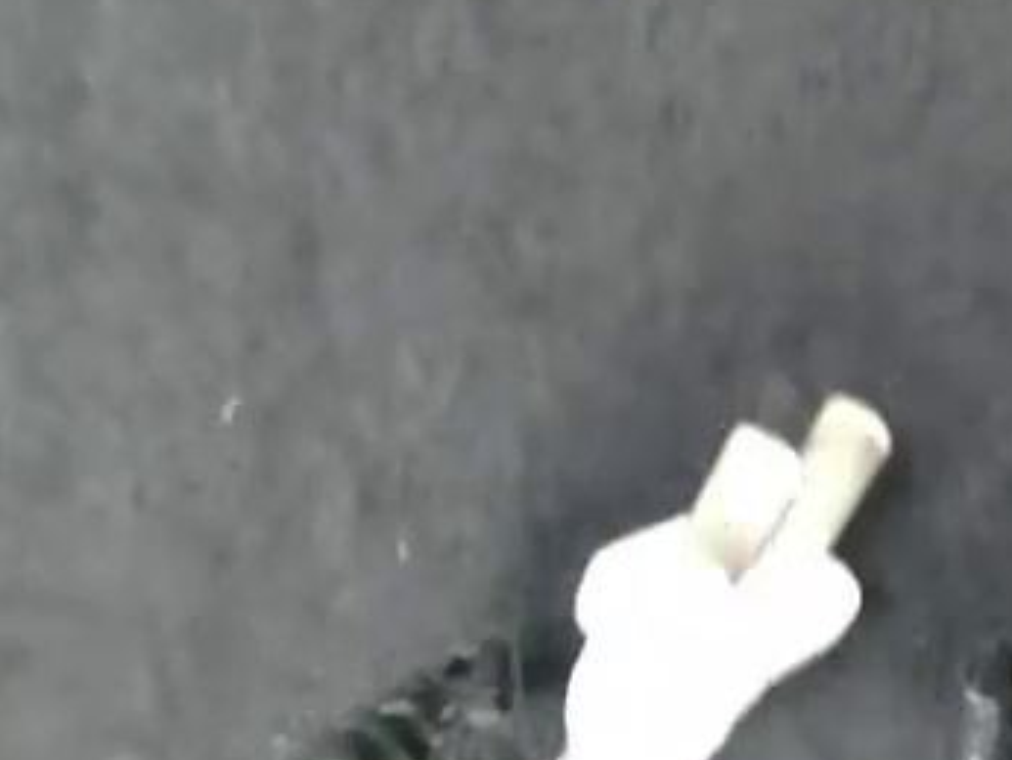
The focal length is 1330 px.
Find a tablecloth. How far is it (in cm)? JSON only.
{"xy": [136, 171], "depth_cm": 10.6}
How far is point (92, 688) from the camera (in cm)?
12.7
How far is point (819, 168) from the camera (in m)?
0.104
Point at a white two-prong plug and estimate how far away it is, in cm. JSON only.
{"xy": [676, 655], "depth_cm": 11.0}
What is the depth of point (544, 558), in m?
0.119
